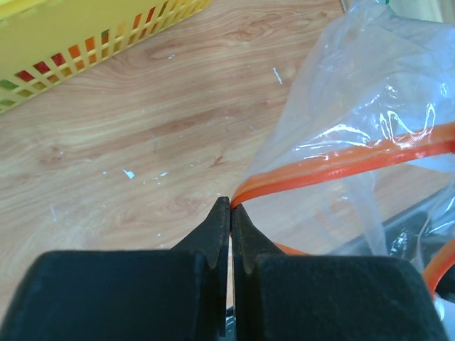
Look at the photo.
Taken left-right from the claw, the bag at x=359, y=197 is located 0.215 m right.
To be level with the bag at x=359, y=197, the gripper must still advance 0.196 m.
